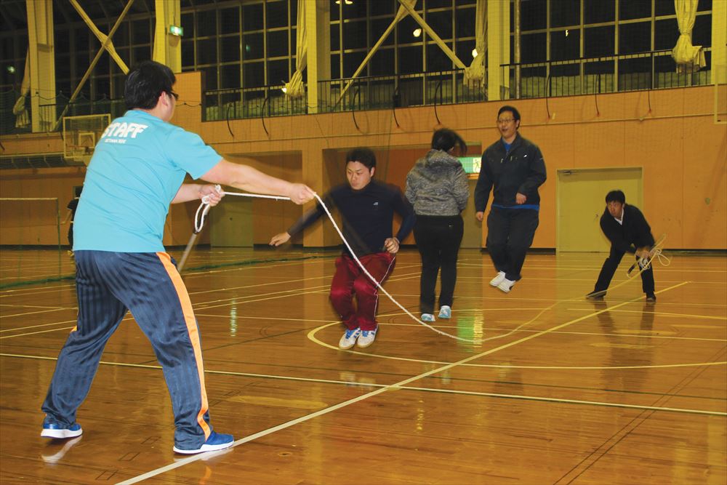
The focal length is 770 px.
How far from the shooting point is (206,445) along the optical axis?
3436 mm

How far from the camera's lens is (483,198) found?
758 cm

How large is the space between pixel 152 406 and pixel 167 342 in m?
1.16

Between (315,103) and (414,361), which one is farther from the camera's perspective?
(315,103)

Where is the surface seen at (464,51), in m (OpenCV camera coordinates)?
(3.15, -5.99, 24.12)

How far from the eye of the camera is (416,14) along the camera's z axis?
2303cm

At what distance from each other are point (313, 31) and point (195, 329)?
861 inches

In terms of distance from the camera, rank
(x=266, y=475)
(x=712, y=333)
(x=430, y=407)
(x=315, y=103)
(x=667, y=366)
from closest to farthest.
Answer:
(x=266, y=475), (x=430, y=407), (x=667, y=366), (x=712, y=333), (x=315, y=103)

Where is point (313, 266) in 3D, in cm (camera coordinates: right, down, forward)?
(-115, 55, 1777)

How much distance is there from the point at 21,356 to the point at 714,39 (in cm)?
1881

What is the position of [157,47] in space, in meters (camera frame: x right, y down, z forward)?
(-6.49, -6.14, 24.27)

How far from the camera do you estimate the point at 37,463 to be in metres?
3.35

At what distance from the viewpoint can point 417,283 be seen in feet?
42.0

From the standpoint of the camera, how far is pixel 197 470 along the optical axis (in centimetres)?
321

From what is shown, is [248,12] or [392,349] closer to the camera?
[392,349]

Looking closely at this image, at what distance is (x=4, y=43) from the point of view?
31.2m

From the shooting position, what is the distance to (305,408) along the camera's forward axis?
4262mm

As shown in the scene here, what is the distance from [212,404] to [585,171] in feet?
61.1

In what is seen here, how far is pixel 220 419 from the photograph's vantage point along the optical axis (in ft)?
13.2

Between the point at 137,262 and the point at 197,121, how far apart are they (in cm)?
2259

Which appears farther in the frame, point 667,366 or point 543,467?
point 667,366

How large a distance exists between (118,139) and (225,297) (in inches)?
301

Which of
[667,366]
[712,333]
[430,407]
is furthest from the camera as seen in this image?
[712,333]
